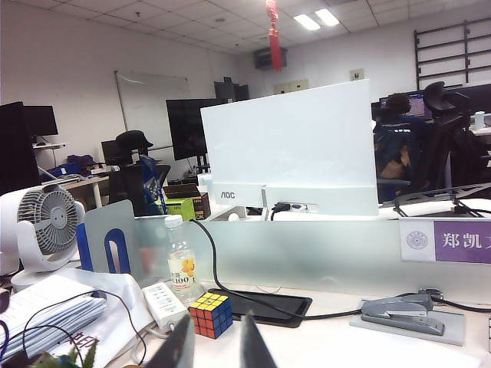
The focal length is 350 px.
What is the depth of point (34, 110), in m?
3.71
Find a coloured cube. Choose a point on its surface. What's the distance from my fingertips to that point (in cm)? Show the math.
Where the fingertips would meet: pixel (217, 318), depth ≈ 9.6 cm
Coloured cube: pixel (211, 314), depth ≈ 65.7 cm
Ahead = object depth − fingertip depth = 65.7 − 9.6 = 56.1 cm
Right of the fingertips ≈ -6.4 cm
Down from the fingertips ≈ 21.1 cm
Distance = √(ahead² + right² + down²) = √(56.1² + (-6.4)² + 21.1²) = 60.3 cm
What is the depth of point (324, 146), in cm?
86.8
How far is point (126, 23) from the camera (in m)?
4.99
